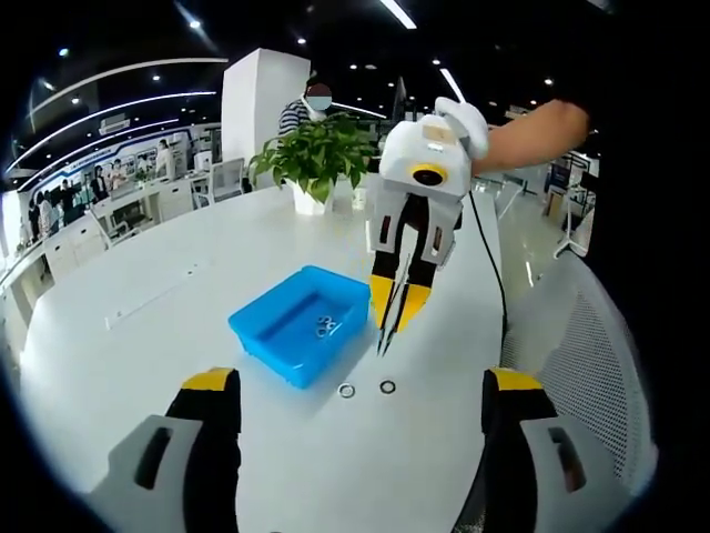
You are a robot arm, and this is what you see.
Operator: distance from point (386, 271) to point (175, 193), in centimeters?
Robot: 264.3 cm
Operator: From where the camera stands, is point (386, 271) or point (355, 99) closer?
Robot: point (386, 271)
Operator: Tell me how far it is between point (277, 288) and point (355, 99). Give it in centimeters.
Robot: 539.3 cm
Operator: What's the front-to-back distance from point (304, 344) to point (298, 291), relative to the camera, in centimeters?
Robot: 6.3 cm
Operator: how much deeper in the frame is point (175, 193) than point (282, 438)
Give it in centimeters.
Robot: 163.1 cm
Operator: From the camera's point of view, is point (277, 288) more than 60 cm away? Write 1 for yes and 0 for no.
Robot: 0
